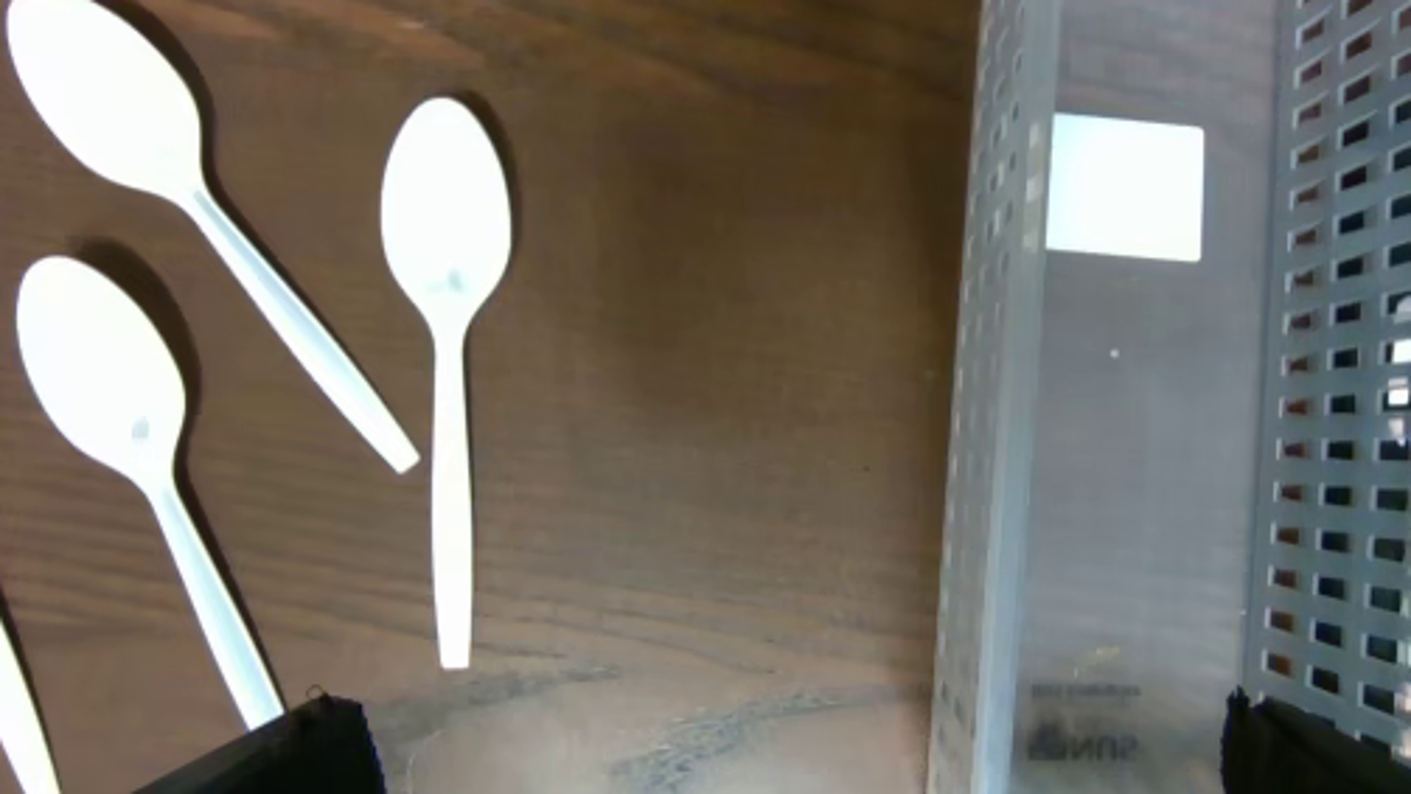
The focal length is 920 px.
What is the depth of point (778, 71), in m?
0.291
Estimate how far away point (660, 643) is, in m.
0.284
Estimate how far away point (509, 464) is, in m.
0.280
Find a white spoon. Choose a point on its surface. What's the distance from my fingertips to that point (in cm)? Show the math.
Where the fingertips would meet: at (778, 749), depth ≈ 9.5 cm
White spoon: at (450, 242), depth ≈ 27.7 cm
Forward = object depth - fingertip depth = 27.7 - 9.5 = 18.2 cm
Right of the fingertips ≈ -10.2 cm
Down from the fingertips ≈ -9.0 cm
Total distance = √(forward² + right² + down²) = √(18.2² + (-10.2)² + (-9.0)²) = 22.7 cm
